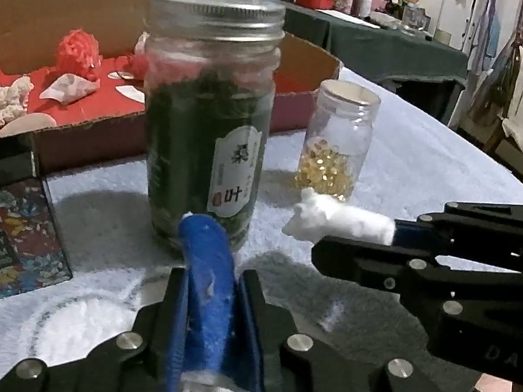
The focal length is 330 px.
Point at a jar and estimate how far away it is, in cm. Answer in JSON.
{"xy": [211, 45], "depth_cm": 10.5}
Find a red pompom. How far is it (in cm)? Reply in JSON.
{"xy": [78, 55], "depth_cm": 30.2}
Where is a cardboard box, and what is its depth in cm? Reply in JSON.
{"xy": [18, 15], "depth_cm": 32.0}
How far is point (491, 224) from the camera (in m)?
0.117
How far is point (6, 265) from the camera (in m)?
0.128
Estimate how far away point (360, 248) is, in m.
0.124
